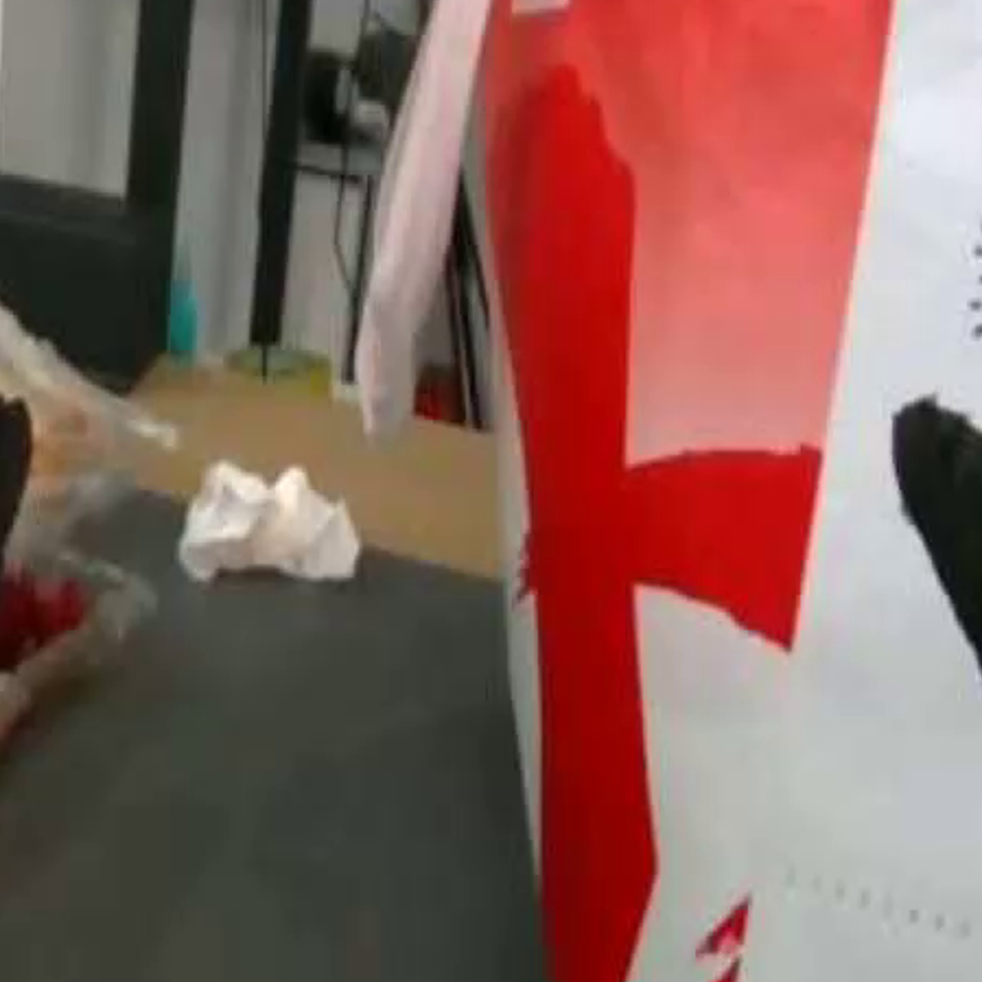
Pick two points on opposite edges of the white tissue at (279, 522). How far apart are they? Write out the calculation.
True span ≈ 8.8 cm
Edges: (186, 522), (351, 522)
Span in pixels = 351 − 186 = 165 px
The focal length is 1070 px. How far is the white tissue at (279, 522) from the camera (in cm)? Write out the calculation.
Depth = focal length × true span / span in pixels = 1070 × 8.8 / 165 = 57.1 cm
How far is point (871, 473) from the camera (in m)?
0.21
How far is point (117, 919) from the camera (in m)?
0.34
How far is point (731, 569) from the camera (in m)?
0.23
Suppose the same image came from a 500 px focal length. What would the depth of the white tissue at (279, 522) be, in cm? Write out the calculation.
Depth = focal length × true span / span in pixels = 500 × 8.8 / 165 = 26.7 cm
